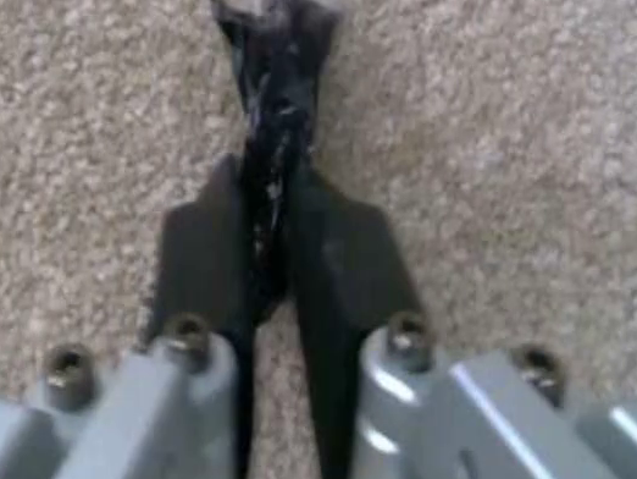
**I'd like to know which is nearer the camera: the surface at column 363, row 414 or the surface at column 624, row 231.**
surface at column 363, row 414

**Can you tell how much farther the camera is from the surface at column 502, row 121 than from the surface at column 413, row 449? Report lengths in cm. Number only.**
6.0

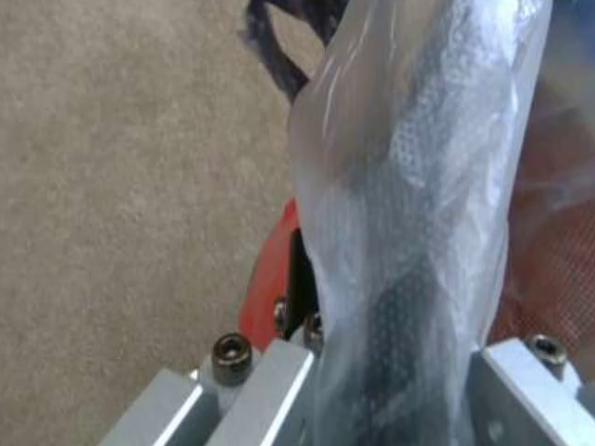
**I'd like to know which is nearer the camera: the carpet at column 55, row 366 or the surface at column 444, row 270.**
surface at column 444, row 270

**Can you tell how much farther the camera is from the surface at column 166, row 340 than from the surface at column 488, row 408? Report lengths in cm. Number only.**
31.1

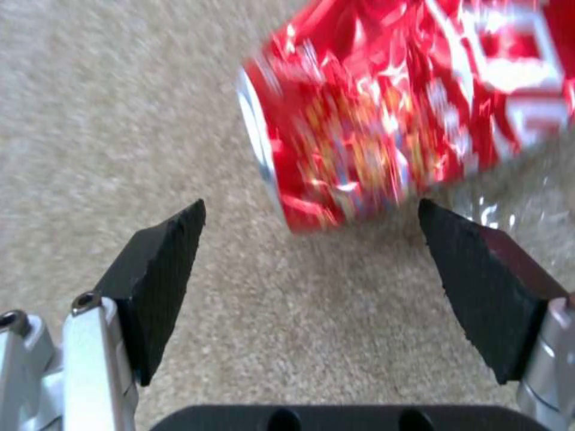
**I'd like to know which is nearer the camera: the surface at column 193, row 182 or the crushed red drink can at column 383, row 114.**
crushed red drink can at column 383, row 114

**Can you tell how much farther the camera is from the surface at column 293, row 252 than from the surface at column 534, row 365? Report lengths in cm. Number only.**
7.6

